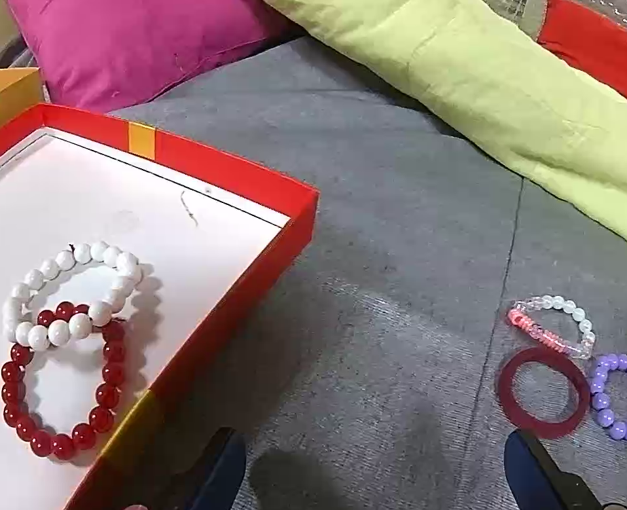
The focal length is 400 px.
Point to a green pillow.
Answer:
(504,88)

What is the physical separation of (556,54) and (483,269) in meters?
0.71

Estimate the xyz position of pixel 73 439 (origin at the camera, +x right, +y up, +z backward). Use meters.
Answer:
(-0.085, -0.057, -0.110)

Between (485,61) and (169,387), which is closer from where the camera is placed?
(169,387)

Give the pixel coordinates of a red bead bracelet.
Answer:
[19, 402]

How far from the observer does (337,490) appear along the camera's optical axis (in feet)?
0.39

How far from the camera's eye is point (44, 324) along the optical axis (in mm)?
137

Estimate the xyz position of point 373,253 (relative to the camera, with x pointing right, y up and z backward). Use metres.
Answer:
(0.031, 0.001, -0.210)

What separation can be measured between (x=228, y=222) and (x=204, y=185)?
0.03 metres

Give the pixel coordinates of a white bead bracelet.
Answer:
[46, 285]

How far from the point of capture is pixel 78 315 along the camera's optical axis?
0.429 feet

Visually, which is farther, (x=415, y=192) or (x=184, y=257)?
(x=415, y=192)

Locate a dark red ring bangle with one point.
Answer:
(510, 402)

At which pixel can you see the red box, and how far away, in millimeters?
(242,173), 196 millimeters

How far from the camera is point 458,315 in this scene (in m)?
0.19

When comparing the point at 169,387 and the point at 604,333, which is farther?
the point at 604,333

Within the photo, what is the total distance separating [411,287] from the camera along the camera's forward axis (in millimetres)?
196

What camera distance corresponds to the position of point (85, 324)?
0.13 m

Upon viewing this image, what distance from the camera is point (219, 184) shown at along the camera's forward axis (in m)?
0.21

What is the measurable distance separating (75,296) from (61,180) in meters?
0.11

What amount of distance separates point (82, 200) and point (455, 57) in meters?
0.29

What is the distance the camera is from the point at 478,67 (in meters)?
0.29
